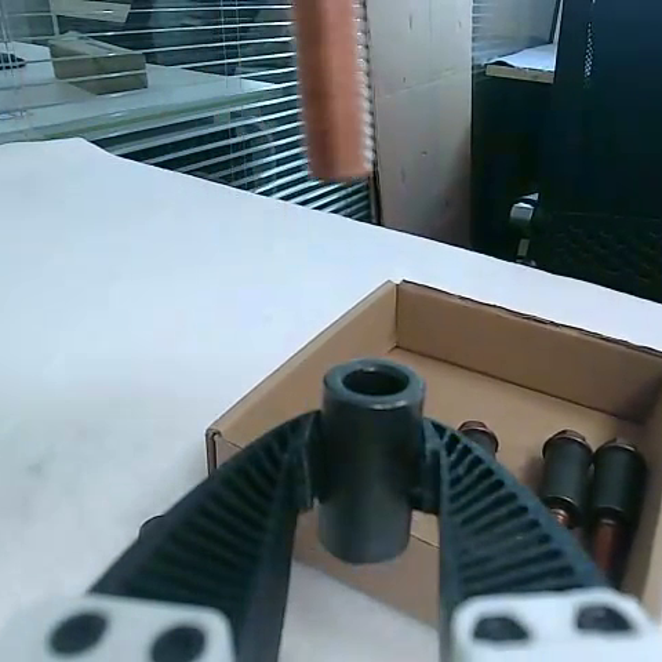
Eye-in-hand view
How wide should I open the fingers to get around the sleeve? Measure in metres. Round it.
0.02
Need the sleeve's length. Measure in metres. Round it.
0.04
Tell me how far into the scene the cardboard box sits, measured from the camera. Measure in metres. Round it.
0.31
